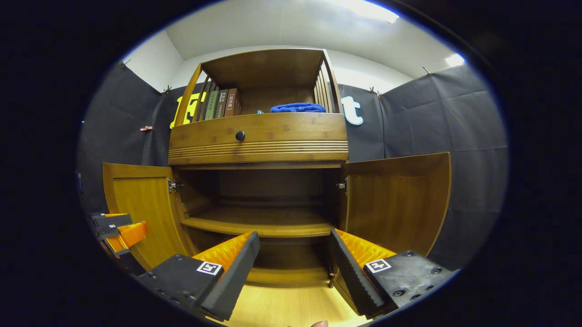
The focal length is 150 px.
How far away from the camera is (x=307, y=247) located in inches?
28.15

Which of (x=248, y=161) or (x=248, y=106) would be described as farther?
(x=248, y=106)

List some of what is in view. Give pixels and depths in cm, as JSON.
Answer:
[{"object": "folded blue cloth", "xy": [298, 107], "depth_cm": 45.4}, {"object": "dark knob", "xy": [240, 135], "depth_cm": 33.1}, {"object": "wooden shoe cabinet", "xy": [259, 136], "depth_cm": 34.9}]

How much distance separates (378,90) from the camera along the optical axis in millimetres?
1073

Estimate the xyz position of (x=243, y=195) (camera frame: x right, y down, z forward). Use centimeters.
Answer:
(-26.2, 17.0, 73.4)

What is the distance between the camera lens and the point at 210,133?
1.102ft

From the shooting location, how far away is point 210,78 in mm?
508

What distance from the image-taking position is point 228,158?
0.339 m

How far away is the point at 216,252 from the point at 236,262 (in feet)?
0.072

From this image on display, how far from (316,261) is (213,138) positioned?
2.358 ft

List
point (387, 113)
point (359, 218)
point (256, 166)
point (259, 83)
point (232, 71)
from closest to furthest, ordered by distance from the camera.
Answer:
point (359, 218), point (256, 166), point (232, 71), point (259, 83), point (387, 113)

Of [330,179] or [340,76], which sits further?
[340,76]

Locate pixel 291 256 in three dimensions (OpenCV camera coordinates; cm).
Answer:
(-0.4, 52.1, 61.4)

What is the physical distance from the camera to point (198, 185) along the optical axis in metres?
0.513

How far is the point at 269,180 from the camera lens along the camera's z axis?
2.471ft

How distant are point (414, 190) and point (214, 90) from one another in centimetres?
85.8

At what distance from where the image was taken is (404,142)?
824mm

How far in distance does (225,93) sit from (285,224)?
703 millimetres
